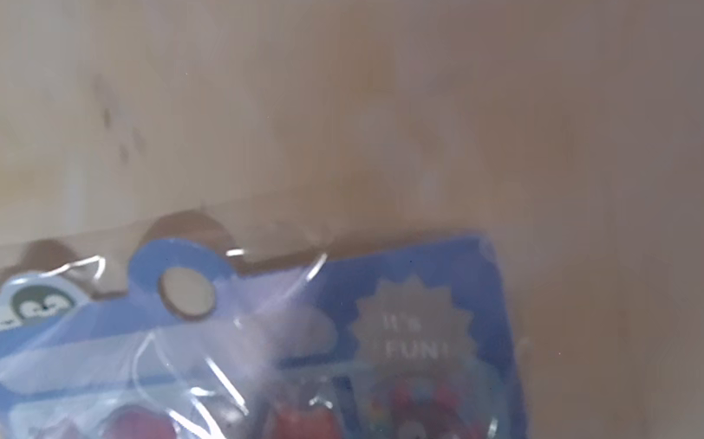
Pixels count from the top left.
What's the depth to the spot at pixel (140, 346)? Tell me briefly.
Approximately 3.7 inches.

What distance is there between the spot at pixel (613, 196) and the spot at pixel (238, 157)? Tell me briefly.
Around 2.0 inches.

How far back from the lens is the spot at pixel (53, 135)? Tell me briefly.
Roughly 3.5 inches.

For this image, determine the depth of the spot at pixel (352, 367). Tell me briefly.
3.4 inches.

In this picture, how far from the camera is the spot at pixel (146, 243)? Tell me briefly.
The camera is 3.5 inches from the spot at pixel (146, 243).

